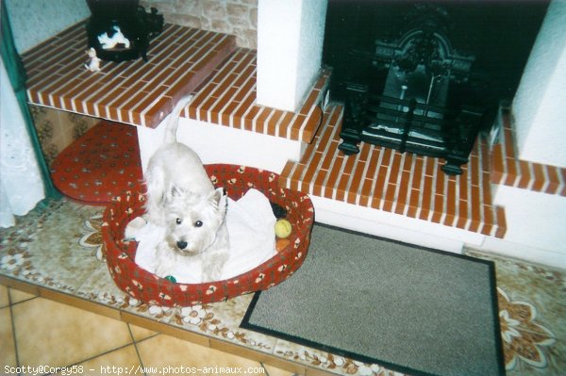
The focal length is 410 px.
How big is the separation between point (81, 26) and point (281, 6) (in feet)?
7.95

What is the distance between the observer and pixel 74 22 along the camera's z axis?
407cm

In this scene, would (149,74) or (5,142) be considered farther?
(149,74)

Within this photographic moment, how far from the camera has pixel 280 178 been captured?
3.09 m

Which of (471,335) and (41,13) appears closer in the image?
(471,335)

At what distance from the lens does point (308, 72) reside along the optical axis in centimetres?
327

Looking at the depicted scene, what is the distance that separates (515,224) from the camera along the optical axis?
304cm

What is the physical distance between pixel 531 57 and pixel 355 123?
4.24ft

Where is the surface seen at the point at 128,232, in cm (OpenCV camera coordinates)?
(-118, 34, 313)

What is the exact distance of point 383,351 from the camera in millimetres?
2576

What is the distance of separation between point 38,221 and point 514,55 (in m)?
3.87

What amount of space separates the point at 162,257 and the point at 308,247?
3.64 feet

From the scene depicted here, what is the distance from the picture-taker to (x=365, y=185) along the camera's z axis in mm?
3020

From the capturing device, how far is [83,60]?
3584 millimetres

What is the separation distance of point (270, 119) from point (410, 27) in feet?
3.79

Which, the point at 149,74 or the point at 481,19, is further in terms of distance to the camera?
the point at 149,74

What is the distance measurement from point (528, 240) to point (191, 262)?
2.51m

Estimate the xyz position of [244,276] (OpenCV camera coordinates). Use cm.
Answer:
(-24, 55, 255)

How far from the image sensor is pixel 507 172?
274 centimetres

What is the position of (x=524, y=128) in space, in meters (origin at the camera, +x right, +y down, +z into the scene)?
(1.68, -0.41, 2.86)

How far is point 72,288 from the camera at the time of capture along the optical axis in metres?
2.84
